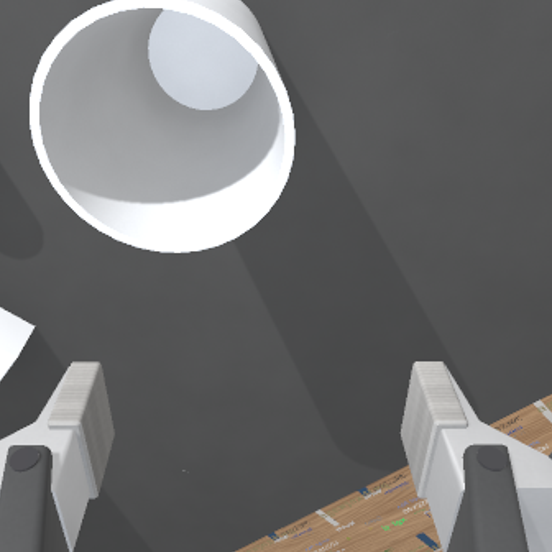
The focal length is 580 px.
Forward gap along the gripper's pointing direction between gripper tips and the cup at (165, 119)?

~16.7 centimetres

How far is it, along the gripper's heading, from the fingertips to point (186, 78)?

~18.7 centimetres

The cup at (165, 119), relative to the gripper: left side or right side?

left

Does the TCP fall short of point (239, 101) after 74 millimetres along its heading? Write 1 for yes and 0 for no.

1

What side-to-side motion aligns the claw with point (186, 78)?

3.2 centimetres left

